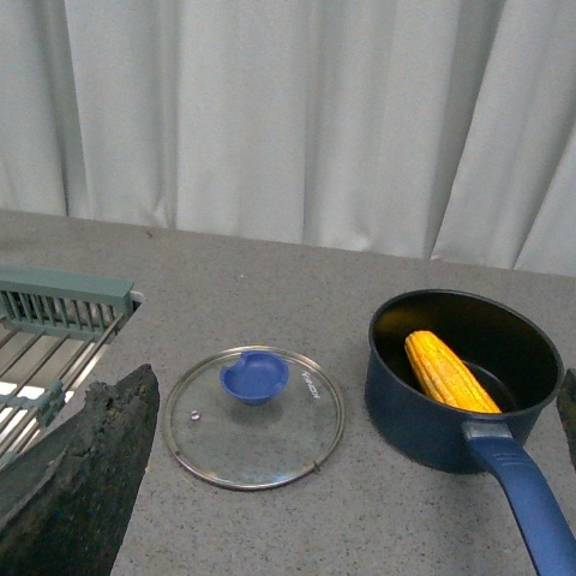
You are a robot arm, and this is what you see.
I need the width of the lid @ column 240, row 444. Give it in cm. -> 16.6cm.
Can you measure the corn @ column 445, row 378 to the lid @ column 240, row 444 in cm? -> 19.0cm.
